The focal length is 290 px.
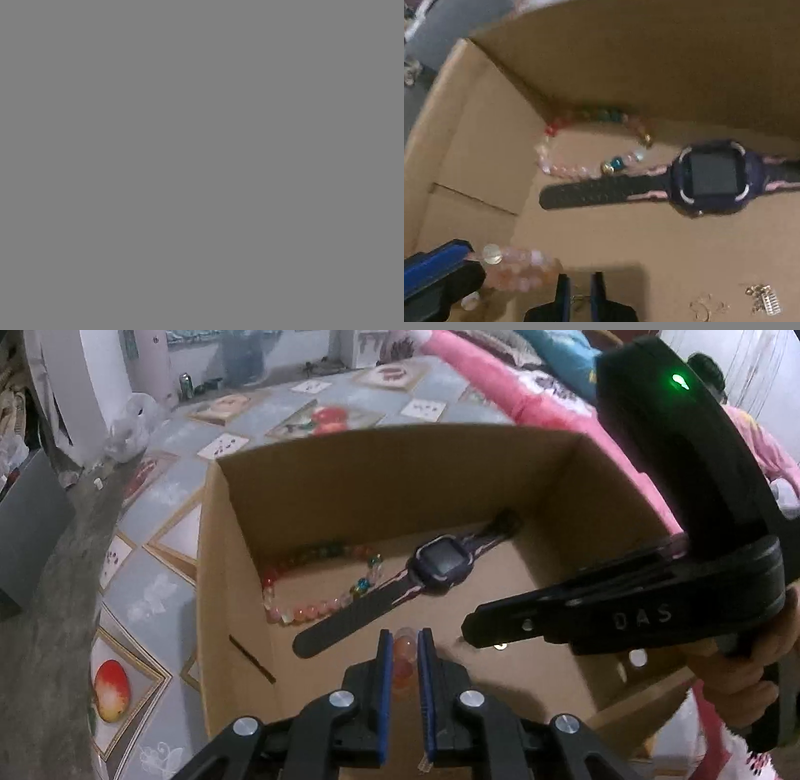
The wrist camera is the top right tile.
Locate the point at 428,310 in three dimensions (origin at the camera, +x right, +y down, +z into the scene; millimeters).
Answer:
(-69, 57, 90)

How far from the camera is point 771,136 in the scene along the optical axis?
152 mm

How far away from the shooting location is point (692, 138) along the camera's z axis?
0.177m

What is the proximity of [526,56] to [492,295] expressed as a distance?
0.610ft

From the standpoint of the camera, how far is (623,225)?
0.178 metres

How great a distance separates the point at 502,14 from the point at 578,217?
5.253 feet

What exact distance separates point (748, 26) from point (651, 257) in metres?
0.131

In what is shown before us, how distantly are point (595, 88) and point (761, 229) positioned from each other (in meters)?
0.133

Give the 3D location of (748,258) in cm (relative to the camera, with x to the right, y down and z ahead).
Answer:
(7.9, 4.8, 13.5)

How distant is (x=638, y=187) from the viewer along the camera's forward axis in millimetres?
177

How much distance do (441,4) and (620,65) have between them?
148.6cm

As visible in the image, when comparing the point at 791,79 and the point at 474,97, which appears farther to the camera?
the point at 474,97

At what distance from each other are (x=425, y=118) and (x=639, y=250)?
0.532 ft

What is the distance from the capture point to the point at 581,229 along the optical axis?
7.52 inches

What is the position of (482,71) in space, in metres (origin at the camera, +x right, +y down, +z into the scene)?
(-0.086, -0.070, 0.198)

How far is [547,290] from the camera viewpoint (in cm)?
18.8

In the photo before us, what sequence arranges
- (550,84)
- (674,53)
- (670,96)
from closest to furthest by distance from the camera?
(674,53) < (670,96) < (550,84)

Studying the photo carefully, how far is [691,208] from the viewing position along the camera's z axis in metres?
0.152

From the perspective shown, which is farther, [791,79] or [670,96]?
[670,96]

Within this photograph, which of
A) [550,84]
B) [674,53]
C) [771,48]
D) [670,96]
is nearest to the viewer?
[771,48]

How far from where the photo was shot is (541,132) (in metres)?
0.245

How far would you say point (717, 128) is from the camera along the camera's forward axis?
17.1cm

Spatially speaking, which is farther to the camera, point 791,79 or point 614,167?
point 614,167
